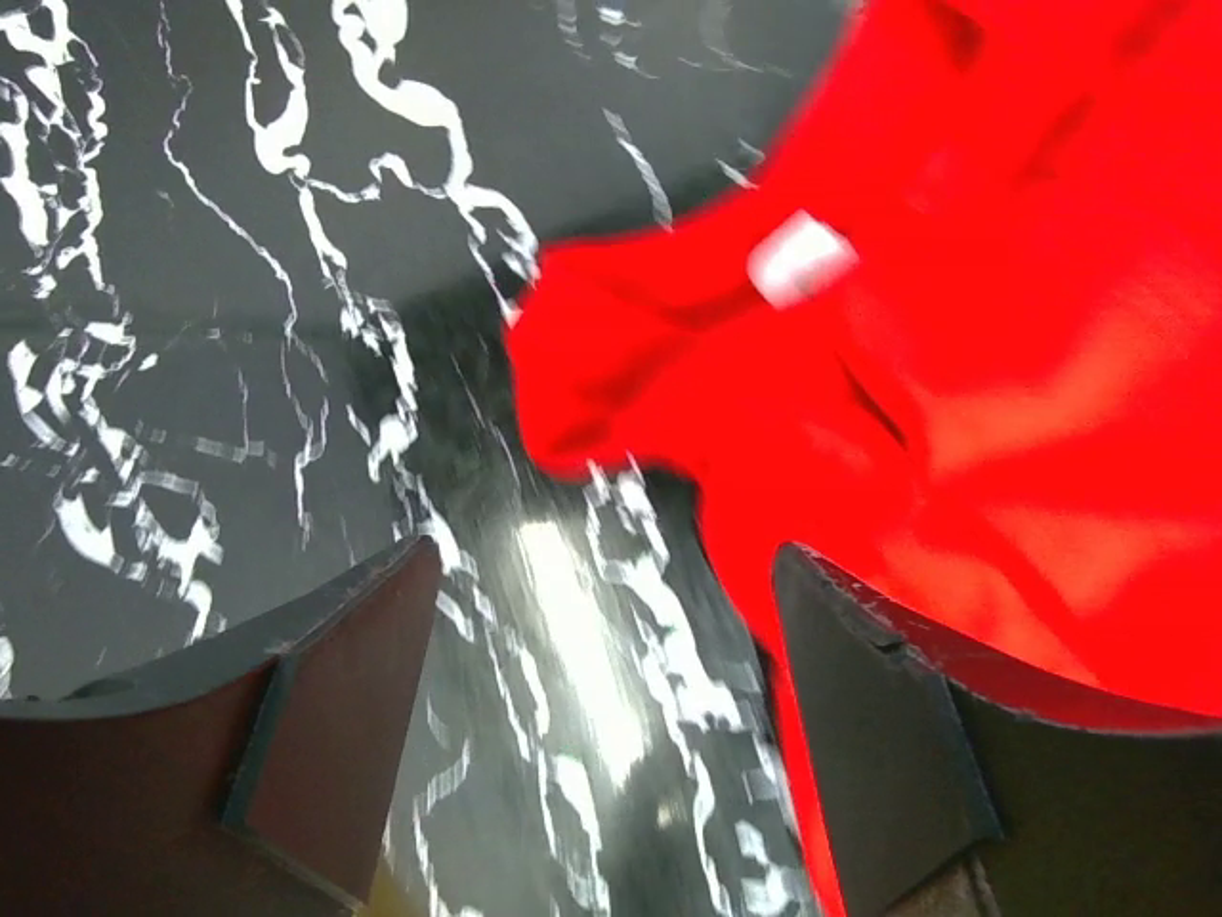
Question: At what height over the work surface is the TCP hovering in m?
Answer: 0.094

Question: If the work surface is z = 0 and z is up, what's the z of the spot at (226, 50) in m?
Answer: 0.000

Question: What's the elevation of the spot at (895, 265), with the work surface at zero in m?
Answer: 0.015

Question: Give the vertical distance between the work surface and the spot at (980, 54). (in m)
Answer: 0.019

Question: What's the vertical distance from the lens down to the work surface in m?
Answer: 0.237

